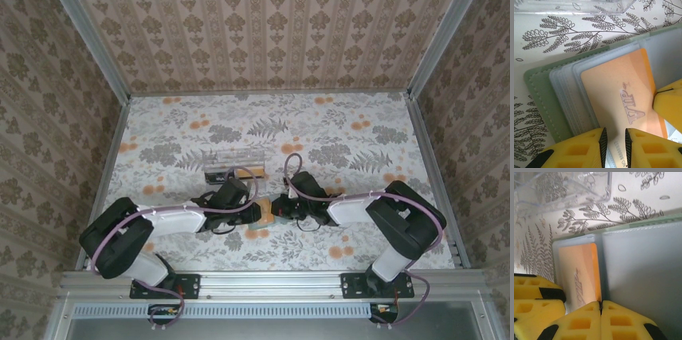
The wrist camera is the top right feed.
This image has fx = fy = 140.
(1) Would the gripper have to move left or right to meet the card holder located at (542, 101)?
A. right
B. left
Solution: B
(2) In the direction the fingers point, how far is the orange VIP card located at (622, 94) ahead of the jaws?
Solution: 0.016 meters
